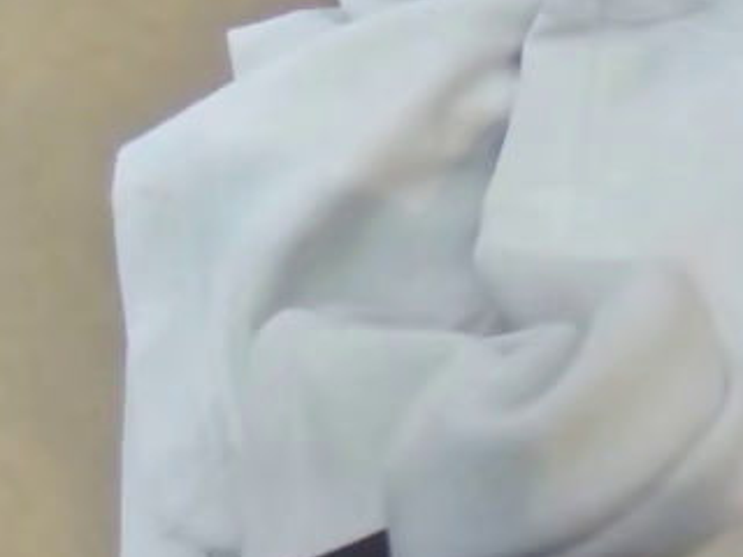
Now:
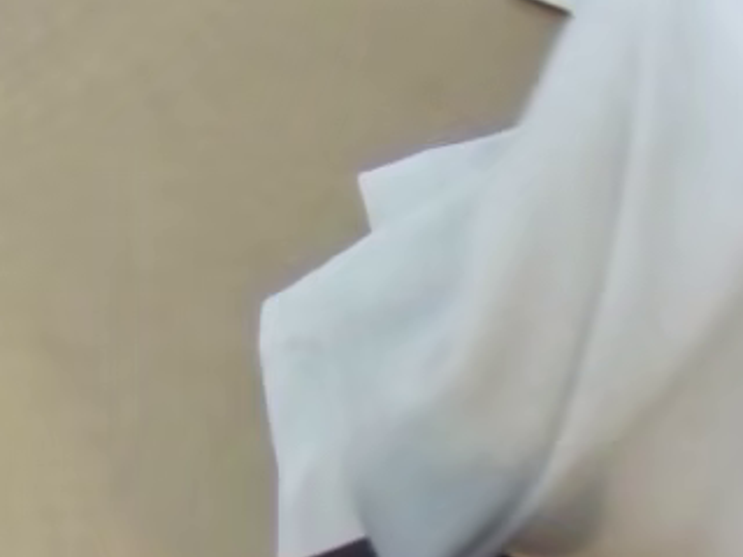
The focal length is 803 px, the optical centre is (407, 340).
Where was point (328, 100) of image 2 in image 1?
out of view
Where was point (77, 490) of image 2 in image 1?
out of view
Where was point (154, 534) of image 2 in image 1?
[7, 394]
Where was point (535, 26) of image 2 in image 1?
out of view
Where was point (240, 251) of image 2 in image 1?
[107, 113]
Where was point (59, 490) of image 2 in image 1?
out of view
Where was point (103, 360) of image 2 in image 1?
out of view
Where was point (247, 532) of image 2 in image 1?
[96, 389]
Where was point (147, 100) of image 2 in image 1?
out of view
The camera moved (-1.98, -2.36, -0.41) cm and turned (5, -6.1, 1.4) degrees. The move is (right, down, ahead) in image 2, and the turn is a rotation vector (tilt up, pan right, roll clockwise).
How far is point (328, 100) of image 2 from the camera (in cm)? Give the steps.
Match in image 1: out of view, so can't triangulate
Depth ≈ 31.1 cm
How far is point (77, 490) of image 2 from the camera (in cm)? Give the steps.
Match in image 1: out of view, so can't triangulate
Depth ≈ 26.6 cm
